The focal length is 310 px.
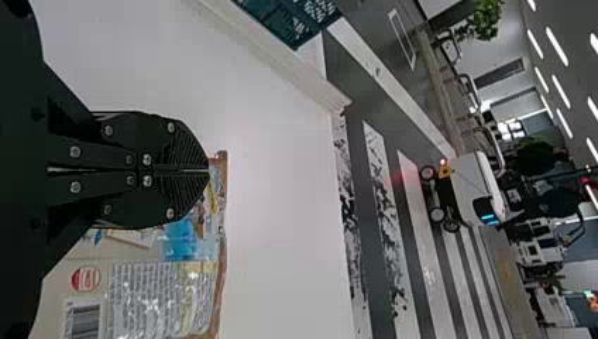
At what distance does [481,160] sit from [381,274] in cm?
200.7

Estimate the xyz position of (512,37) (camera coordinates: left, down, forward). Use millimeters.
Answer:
(-6039, -3780, 8775)

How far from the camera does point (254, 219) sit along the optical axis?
1.246 ft

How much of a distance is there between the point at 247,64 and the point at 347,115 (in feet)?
7.220

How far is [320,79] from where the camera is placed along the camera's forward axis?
1.871ft

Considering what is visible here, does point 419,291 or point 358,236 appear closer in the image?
point 358,236

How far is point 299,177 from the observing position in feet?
1.588

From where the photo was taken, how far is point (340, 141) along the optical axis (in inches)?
91.75

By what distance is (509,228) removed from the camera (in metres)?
7.579

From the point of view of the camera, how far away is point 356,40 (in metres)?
3.496

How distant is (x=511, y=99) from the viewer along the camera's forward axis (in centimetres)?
1044.3

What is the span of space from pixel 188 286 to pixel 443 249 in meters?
3.716

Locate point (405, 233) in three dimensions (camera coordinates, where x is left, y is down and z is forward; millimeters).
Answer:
(-909, 587, 2735)

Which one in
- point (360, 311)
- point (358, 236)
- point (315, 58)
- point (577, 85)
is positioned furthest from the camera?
point (577, 85)

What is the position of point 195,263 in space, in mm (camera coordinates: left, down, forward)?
(88, 78, 249)

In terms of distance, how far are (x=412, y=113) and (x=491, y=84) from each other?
23.652 feet

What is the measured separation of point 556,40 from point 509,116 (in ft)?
13.521

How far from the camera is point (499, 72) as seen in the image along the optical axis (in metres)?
9.631

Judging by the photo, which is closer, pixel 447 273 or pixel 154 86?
pixel 154 86

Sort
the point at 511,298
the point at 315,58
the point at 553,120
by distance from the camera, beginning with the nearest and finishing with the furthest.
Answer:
the point at 315,58 < the point at 511,298 < the point at 553,120

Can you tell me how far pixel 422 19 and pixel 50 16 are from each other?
396.61 inches

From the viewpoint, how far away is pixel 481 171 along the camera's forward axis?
325.3 centimetres

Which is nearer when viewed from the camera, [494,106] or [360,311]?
[360,311]
